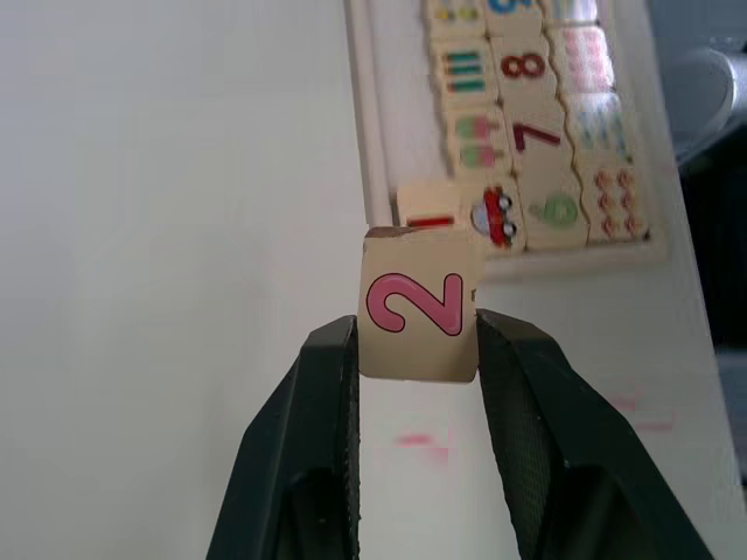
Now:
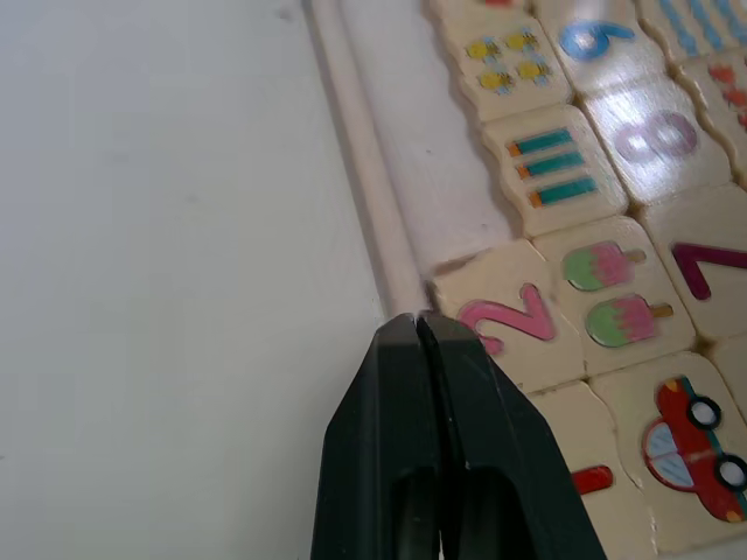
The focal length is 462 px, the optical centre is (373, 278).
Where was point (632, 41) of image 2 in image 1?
[528, 6]
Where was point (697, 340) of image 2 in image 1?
[511, 170]
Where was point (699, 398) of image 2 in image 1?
[504, 196]
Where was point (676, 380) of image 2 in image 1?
[496, 187]
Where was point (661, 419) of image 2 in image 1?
[483, 202]
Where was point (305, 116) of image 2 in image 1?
[329, 15]
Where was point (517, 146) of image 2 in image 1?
[447, 56]
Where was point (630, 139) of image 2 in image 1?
[510, 64]
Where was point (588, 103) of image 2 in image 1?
[493, 39]
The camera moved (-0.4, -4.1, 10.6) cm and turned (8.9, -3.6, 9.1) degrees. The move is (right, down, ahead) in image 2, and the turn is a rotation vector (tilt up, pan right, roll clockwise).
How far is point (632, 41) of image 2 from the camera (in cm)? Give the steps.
Same point in image 1: (528, 6)
Lens distortion: small
Corrected for the turn = (528, 6) rotated by (-8.9, 3.6, -9.1) degrees = (510, 69)
Parallax in x = 510 - 632 = -122 px
Pixels from centre = 510 - 373 = 137 px
Depth = (focal length * move right - pixels from centre * move ahead) / parallax = (462 * (-0.4) - 137 * 10.6) / (-122) = (-184.8 - 1452.2) / (-122) = -1637 / (-122) = 13.4 cm
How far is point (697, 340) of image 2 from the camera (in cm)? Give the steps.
Same point in image 1: (511, 170)
Lens distortion: small
Corrected for the turn = (511, 170) rotated by (-8.9, 3.6, -9.1) degrees = (526, 220)
Parallax in x = 526 - 697 = -171 px
Pixels from centre = 526 - 373 = 153 px
Depth = (focal length * move right - pixels from centre * move ahead) / parallax = (462 * (-0.4) - 153 * 10.6) / (-171) = (-184.8 - 1621.8) / (-171) = -1806.6 / (-171) = 10.6 cm
